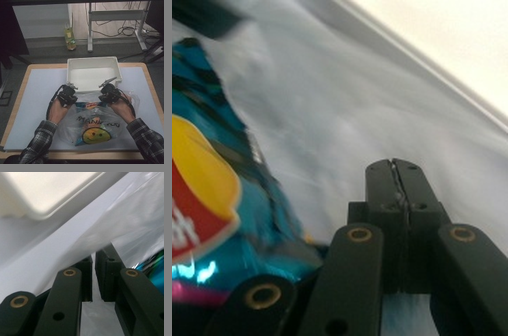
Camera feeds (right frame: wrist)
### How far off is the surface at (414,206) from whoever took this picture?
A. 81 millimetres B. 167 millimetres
A

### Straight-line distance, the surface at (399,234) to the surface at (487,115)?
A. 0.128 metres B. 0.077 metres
A

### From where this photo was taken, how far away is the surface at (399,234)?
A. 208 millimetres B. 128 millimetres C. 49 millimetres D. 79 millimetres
D

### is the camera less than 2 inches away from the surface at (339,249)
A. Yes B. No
B

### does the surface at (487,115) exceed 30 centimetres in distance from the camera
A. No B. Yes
A

